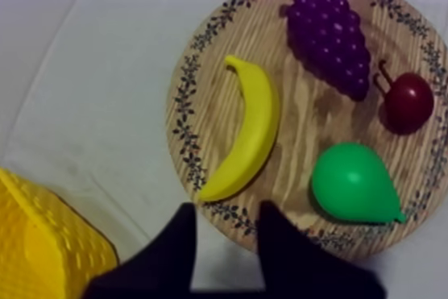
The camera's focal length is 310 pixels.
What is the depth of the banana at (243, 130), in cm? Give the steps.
Actual size ≈ 13.6 cm
Edges: (230, 197), (257, 66)
Size in the image = √((257 - 230)² + (197 - 66)²) = 134 px
Depth = focal length × actual size / size in the image = 310 × 13.6 / 134 = 31.5 cm
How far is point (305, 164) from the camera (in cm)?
30.8
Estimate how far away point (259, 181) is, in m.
0.319
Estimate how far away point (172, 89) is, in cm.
35.9
